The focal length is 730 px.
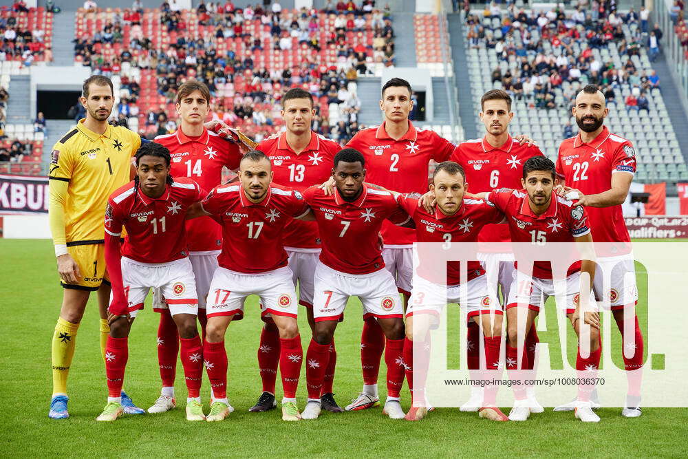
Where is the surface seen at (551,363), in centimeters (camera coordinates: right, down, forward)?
(204, 131, 714)

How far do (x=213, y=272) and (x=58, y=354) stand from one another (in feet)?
4.36

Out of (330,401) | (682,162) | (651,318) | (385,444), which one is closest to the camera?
(385,444)

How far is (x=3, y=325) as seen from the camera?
356 inches

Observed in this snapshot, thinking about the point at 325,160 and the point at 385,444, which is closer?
the point at 385,444

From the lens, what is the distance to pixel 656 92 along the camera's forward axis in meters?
30.0

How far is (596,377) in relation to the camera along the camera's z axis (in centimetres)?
572

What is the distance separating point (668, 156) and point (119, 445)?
26.4m

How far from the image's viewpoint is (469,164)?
6012 mm

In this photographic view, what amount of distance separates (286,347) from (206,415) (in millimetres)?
819

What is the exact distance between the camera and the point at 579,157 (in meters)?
5.69

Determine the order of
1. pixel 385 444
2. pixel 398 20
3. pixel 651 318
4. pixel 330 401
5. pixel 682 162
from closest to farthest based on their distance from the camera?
pixel 385 444, pixel 330 401, pixel 651 318, pixel 682 162, pixel 398 20

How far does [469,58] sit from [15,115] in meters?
19.0

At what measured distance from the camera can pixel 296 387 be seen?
5449 mm

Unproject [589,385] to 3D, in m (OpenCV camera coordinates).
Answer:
(1.84, 1.17, 5.41)

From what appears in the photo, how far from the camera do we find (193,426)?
5137 millimetres

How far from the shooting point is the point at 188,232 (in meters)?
5.91

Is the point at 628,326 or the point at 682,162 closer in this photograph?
the point at 628,326

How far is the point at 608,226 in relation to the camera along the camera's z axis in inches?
220

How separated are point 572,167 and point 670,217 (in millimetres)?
16799

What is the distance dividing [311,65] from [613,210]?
88.7ft

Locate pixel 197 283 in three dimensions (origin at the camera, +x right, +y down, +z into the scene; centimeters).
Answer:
(-119, 44, 590)
